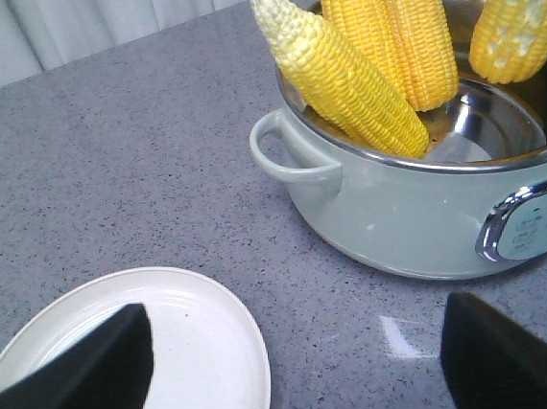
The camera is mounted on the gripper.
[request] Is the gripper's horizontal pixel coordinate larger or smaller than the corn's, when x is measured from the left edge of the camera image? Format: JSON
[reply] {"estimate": "smaller"}
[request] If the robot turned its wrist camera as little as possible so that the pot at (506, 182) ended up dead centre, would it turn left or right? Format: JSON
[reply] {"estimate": "right"}
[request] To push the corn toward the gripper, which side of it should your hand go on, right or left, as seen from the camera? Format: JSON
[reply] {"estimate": "right"}
